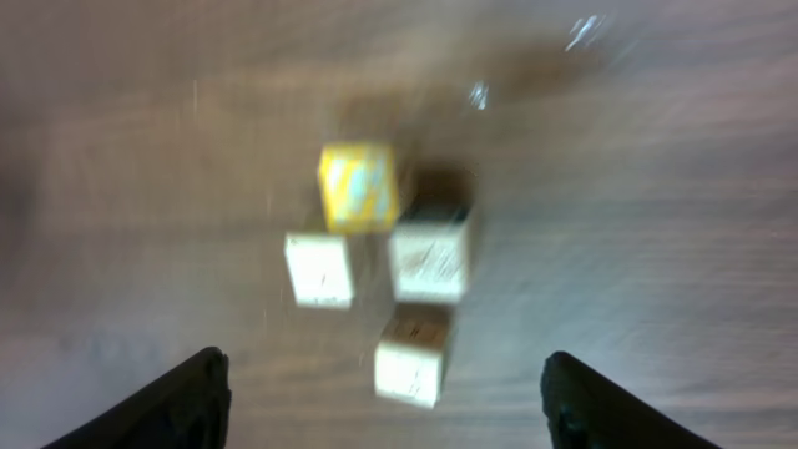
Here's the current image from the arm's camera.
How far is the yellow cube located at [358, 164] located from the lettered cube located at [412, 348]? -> 3.6 inches
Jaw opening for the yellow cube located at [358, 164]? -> 1.3 inches
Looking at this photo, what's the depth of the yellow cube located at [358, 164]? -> 6.3 inches
